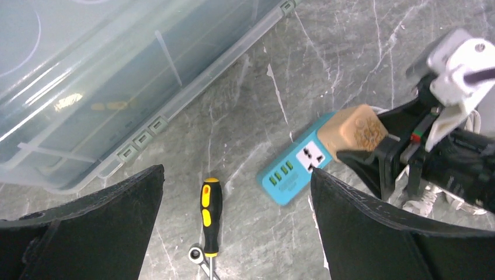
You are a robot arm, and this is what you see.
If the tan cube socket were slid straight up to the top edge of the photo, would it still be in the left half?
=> No.
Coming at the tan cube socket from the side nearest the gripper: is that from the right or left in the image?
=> Left.
